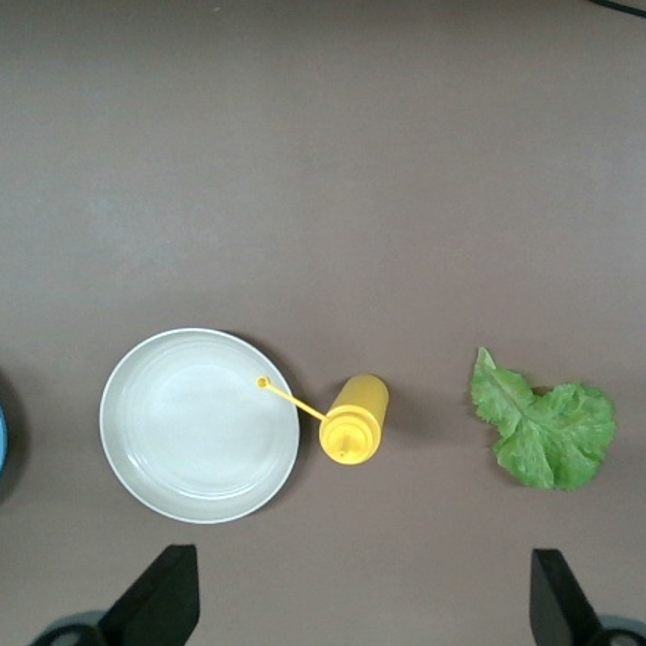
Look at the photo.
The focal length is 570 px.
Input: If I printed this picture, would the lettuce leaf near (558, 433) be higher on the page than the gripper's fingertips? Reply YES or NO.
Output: YES
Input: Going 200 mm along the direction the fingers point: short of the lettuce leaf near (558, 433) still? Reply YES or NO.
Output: YES
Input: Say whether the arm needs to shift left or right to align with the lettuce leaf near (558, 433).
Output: right
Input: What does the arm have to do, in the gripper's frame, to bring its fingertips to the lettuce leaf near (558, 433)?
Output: 165 mm right, 64 mm down, 395 mm forward
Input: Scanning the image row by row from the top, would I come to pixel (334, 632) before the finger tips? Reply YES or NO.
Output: NO
